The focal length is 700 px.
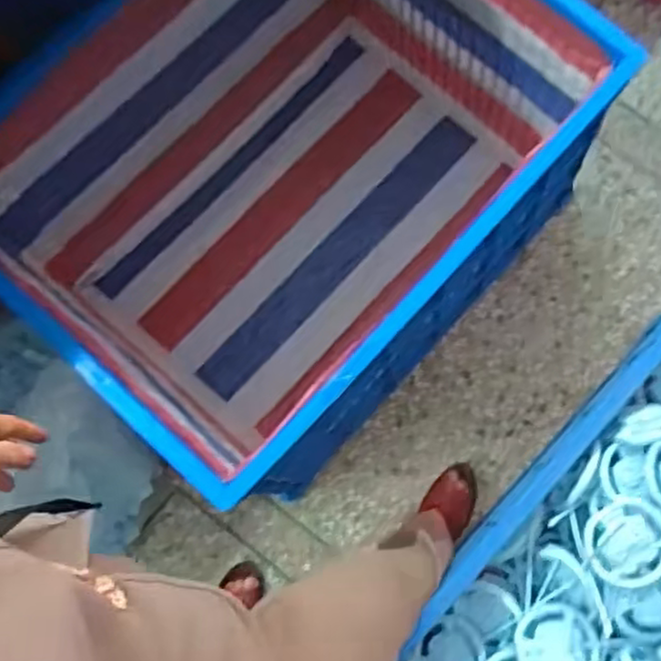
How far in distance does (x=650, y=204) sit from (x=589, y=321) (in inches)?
10.83

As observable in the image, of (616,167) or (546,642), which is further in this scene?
(616,167)

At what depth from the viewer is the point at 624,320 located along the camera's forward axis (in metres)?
1.303

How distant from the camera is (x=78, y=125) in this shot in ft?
4.234

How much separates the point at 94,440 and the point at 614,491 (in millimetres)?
759

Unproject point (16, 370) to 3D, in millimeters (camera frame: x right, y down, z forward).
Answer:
(-535, 75, 1330)

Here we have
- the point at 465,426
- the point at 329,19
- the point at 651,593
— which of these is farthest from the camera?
the point at 329,19

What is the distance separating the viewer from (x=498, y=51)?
1194 mm

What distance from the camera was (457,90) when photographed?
4.795ft

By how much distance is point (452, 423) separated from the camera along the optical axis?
1.301 meters

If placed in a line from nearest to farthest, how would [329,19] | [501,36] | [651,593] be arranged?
[651,593] → [501,36] → [329,19]

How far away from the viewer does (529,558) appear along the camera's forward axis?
90.3 centimetres

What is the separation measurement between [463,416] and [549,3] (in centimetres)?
69.5

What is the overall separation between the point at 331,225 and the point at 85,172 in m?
0.451

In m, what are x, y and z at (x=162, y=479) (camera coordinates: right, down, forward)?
(-0.296, 0.275, 1.327)

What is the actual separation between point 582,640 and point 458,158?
3.045ft

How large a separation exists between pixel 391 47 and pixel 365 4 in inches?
3.62

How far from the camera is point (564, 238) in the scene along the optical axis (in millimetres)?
1357

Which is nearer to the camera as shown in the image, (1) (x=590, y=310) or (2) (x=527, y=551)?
(2) (x=527, y=551)

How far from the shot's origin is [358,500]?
1283 millimetres

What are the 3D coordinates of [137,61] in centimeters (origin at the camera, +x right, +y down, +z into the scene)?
(-30.9, -44.2, 127.7)

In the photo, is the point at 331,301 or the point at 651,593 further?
the point at 331,301

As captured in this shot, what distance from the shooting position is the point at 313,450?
1.148 m
